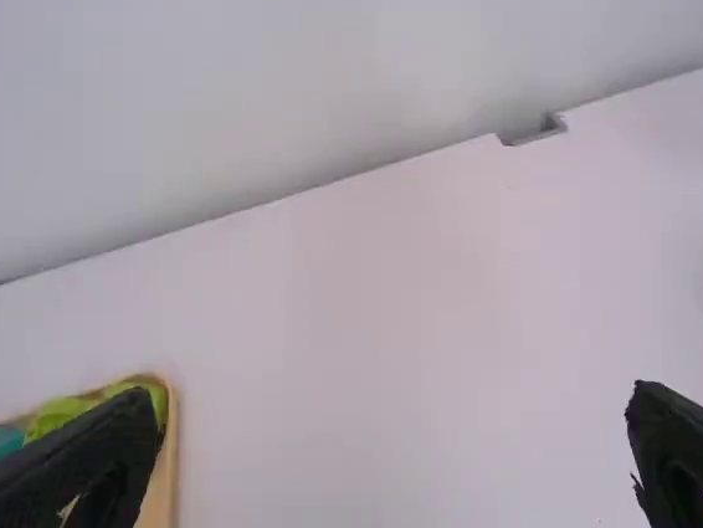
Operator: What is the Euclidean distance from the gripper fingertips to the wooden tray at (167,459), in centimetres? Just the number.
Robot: 29.3
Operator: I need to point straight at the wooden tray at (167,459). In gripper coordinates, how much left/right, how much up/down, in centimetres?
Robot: 15.0 left / 20.2 down
